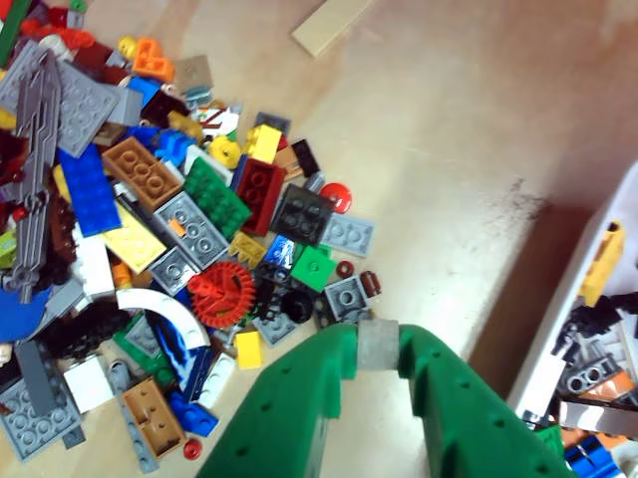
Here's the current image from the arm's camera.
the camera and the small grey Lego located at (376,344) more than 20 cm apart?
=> No.
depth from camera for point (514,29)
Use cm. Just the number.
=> 20.1
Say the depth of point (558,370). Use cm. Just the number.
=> 15.6
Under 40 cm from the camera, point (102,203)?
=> Yes.
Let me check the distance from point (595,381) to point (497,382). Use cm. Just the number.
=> 4.3
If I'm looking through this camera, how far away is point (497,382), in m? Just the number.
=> 0.182
